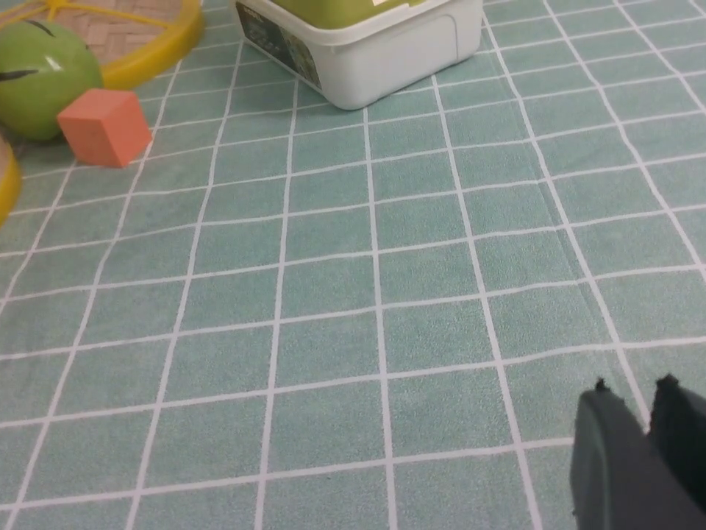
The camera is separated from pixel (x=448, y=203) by 37.5 cm.
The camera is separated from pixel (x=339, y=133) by 45.1 cm.
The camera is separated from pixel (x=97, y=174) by 46.1 cm.
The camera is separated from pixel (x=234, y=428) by 28.4 cm.
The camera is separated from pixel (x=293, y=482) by 26.0 cm.
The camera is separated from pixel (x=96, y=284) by 37.2 cm.
